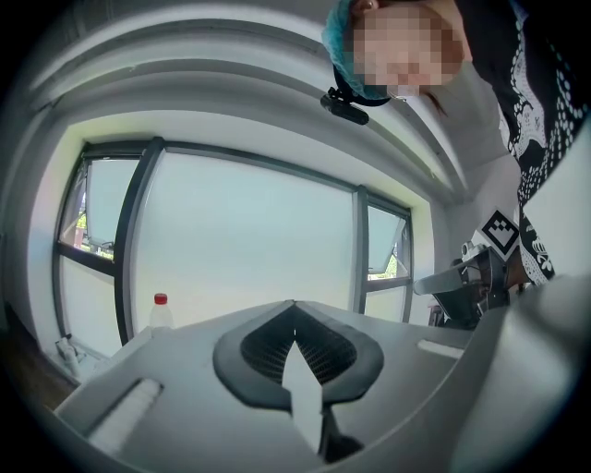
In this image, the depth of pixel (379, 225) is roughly 146.8 cm.
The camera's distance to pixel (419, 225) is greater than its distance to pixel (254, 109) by 76.3 cm.
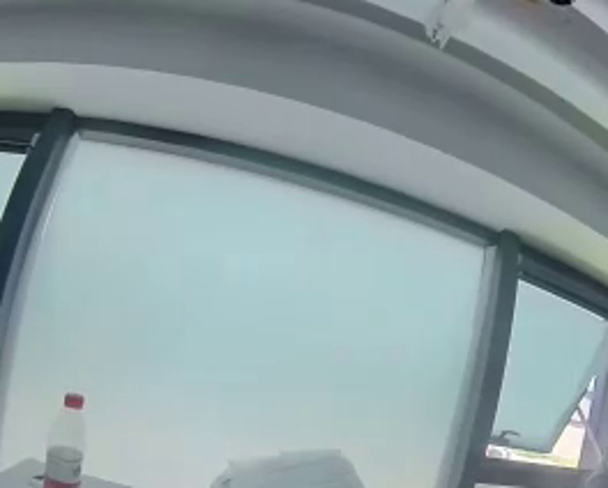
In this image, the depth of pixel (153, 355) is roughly 100.5 cm.
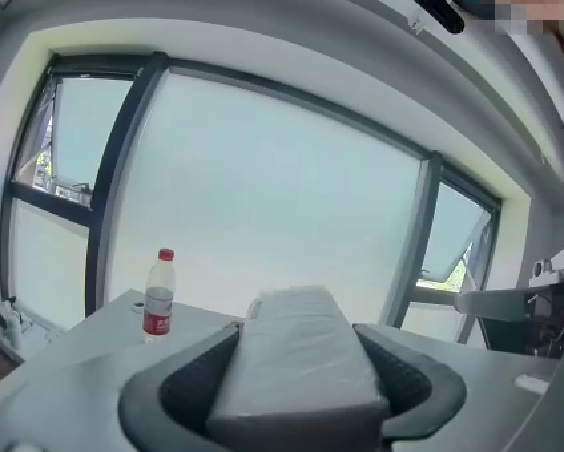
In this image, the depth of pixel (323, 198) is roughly 103.4 cm.
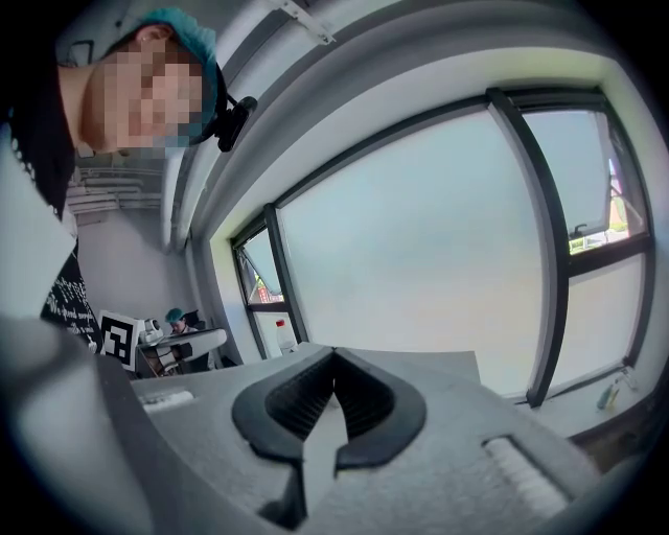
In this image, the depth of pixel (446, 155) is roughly 60.2 cm.
